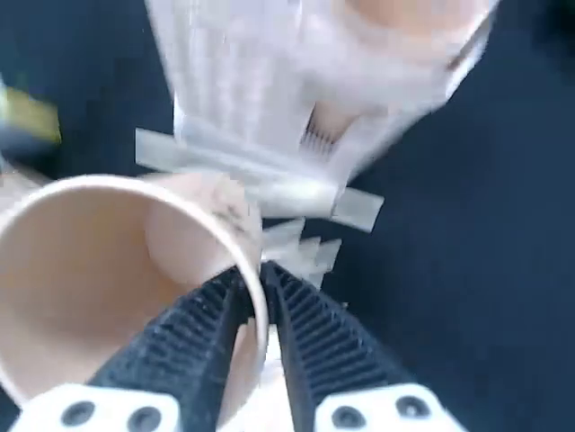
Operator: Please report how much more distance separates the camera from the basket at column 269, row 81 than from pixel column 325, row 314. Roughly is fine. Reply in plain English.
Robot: Approximately 0.08 metres.
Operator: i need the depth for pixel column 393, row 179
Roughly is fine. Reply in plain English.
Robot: I'd say 0.32 metres.
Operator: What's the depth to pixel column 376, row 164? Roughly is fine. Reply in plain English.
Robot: Approximately 0.32 metres.
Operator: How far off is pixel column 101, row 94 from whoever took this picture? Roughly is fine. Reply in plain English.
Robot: Somewhere near 0.31 metres.
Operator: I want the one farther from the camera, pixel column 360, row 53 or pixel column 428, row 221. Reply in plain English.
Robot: Farther: pixel column 428, row 221
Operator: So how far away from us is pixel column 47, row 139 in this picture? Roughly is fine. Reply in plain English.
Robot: Approximately 0.29 metres.
